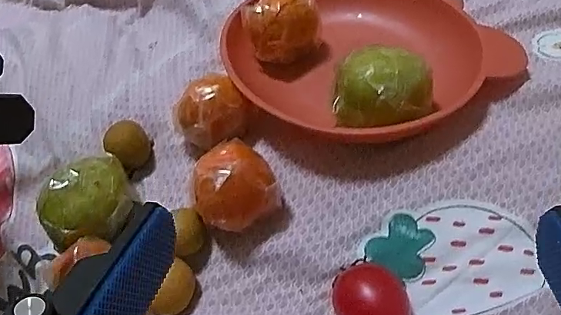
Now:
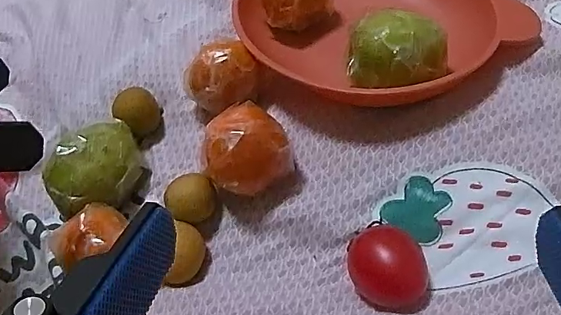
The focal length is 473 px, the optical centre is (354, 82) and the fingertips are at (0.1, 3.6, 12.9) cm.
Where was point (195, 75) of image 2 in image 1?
[184, 112]
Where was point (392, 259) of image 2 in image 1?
[375, 297]
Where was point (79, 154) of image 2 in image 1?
[71, 187]
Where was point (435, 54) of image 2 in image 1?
[420, 92]
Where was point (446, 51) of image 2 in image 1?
[431, 88]
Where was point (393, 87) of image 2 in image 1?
[377, 126]
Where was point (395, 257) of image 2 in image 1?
[378, 295]
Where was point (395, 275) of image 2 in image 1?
[379, 311]
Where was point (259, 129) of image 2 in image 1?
[246, 168]
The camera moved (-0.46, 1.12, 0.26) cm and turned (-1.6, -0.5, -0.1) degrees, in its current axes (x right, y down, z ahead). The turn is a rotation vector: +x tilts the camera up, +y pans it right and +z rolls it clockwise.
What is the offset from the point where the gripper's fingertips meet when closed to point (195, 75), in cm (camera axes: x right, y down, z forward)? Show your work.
Match in image 1: (184, 112)
Lens distortion: too large to triangulate
Depth ≈ 21.8 cm
Right of the camera ≈ -7.6 cm
Down from the camera ≈ -0.3 cm
Offset = (right, down, depth) − fingertips = (-7.6, -0.3, 21.8) − (0.1, 3.6, 12.9) = (-7.7, -3.9, 8.9) cm
Between the fingers? no
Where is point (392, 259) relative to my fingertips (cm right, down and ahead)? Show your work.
Match in image 1: (375, 297)
Lens distortion: too large to triangulate
Depth ≈ 15.8 cm
Right of the camera ≈ 1.3 cm
Down from the camera ≈ 6.3 cm
Offset = (right, down, depth) − fingertips = (1.3, 6.3, 15.8) − (0.1, 3.6, 12.9) = (1.2, 2.7, 2.9) cm
Between the fingers? no
